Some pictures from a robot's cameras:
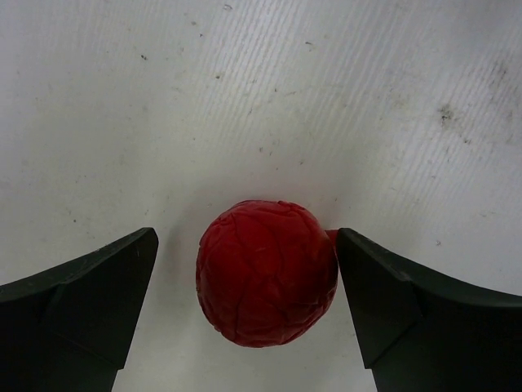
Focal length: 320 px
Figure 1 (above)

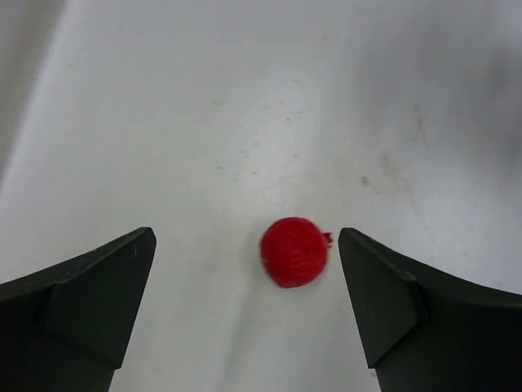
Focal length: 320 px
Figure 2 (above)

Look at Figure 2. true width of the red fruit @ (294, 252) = 6.3 cm.
